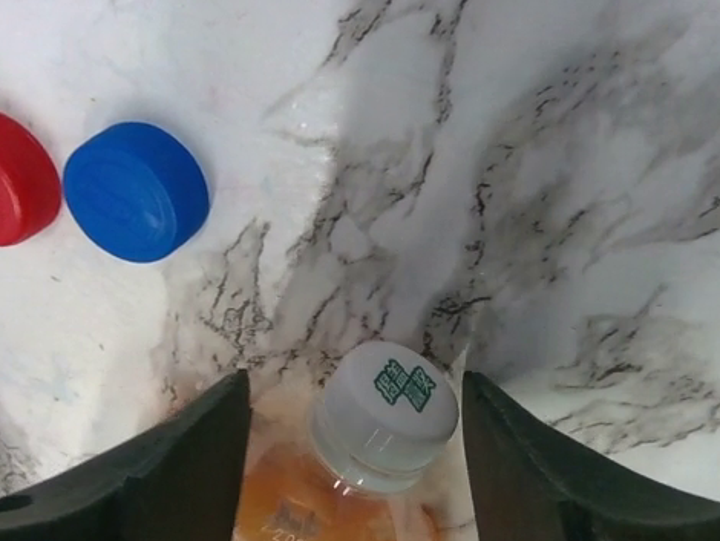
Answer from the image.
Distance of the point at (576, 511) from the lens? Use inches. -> 2.5
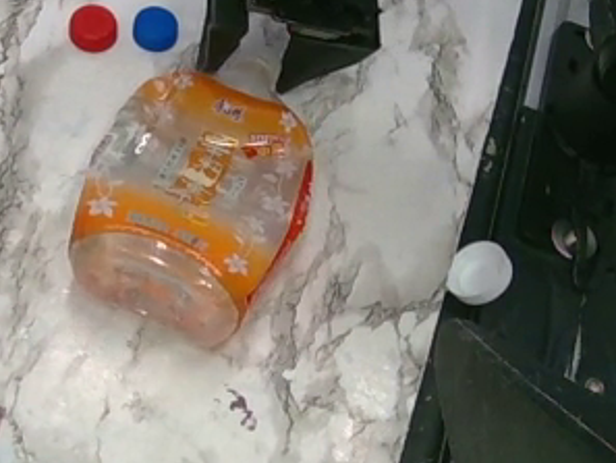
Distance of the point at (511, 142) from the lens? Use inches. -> 22.7
